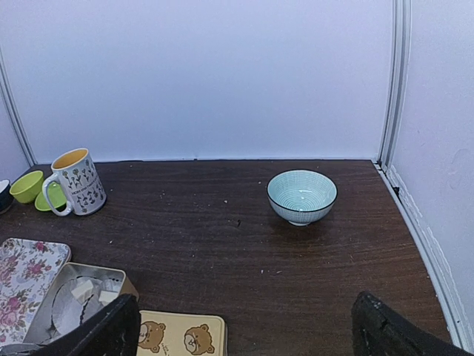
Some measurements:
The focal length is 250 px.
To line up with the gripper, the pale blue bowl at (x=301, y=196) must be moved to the left in this image.
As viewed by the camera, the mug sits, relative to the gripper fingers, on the left.
